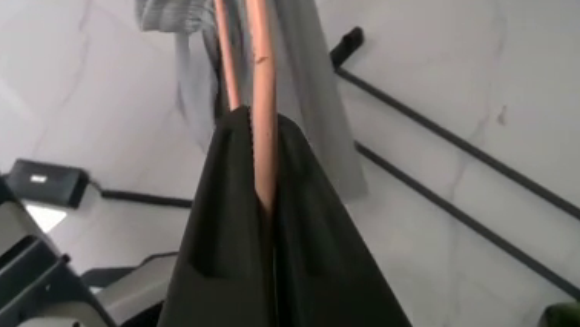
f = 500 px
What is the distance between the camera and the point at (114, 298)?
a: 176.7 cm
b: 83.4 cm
b
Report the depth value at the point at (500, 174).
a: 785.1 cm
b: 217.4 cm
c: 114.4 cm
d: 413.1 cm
c
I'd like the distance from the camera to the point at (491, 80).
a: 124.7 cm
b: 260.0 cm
a
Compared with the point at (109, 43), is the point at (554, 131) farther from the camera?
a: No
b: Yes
a
